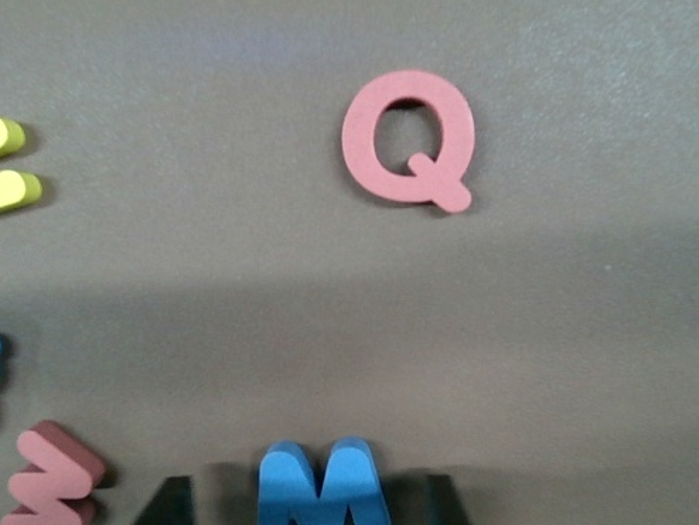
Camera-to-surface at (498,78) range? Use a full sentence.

The estimated depth of the surface at (498,78) from the camera is 14.0 centimetres.

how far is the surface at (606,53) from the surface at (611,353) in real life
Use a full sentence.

In the real scene, the surface at (611,353) and the surface at (606,53) are separated by 7.6 centimetres, point to point.

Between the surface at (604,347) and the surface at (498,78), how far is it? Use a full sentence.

Measured point to point, the surface at (498,78) and the surface at (604,347) are 7.5 centimetres apart.

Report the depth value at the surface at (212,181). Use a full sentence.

From where the picture was taken, the surface at (212,181) is about 14.7 centimetres away.

